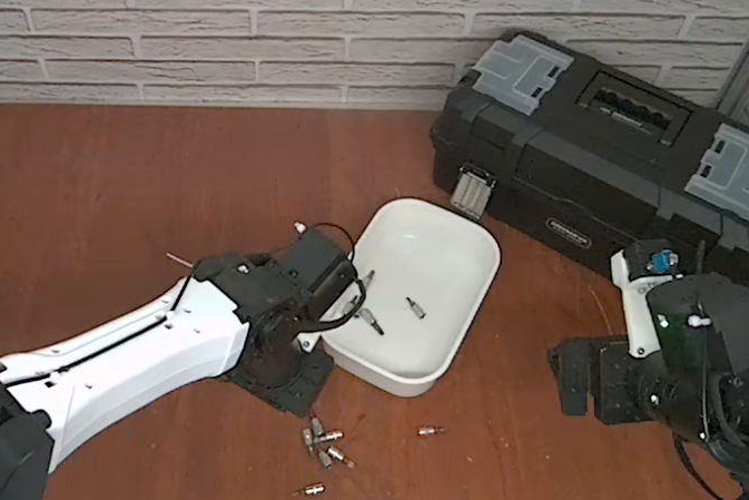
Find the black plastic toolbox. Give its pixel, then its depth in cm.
(711, 196), 90.1 cm
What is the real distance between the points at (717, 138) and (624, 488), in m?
0.42
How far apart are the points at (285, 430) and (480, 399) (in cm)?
23.0
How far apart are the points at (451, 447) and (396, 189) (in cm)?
36.8
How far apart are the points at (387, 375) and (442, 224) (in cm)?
22.6
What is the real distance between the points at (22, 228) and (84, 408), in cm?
65.3
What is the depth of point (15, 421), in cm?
47.1
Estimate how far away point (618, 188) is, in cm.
92.3
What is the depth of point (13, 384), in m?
0.47
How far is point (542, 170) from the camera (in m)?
0.96
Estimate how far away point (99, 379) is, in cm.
51.2
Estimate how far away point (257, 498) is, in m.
0.86
